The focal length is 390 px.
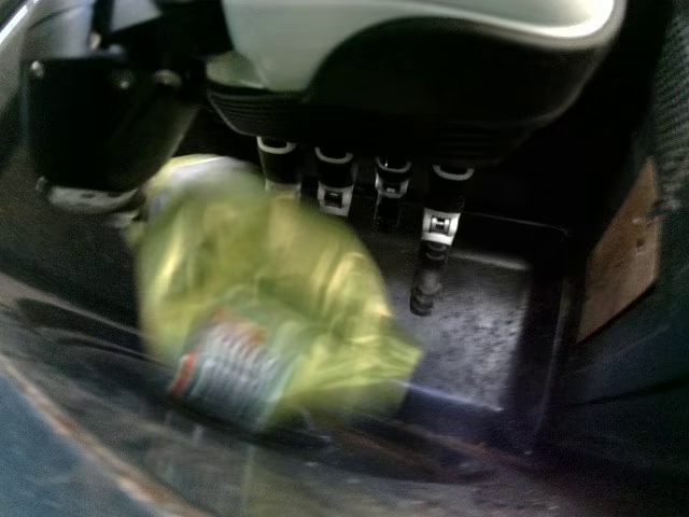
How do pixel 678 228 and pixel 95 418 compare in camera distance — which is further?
pixel 678 228

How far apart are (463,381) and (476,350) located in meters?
0.03

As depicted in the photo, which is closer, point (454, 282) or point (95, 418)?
point (95, 418)

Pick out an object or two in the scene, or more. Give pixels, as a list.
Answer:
- packet (259, 290)

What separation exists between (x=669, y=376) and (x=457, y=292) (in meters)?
0.23

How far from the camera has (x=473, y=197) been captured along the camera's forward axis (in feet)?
1.02

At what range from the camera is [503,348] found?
0.941 ft

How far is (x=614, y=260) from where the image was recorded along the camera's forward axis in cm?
16.5

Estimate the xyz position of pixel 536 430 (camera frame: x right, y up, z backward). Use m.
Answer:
(0.122, -0.136, -0.234)

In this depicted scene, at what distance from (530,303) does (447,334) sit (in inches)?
2.81

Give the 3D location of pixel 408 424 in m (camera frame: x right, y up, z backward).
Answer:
(0.036, -0.142, -0.270)

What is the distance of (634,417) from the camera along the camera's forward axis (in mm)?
101

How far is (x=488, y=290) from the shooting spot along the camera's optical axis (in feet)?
1.02

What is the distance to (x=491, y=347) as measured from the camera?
29.0cm

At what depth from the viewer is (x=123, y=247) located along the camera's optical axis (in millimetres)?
268

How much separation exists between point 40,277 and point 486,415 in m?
0.32

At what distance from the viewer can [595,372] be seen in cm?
15.7

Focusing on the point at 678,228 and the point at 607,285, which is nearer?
the point at 678,228
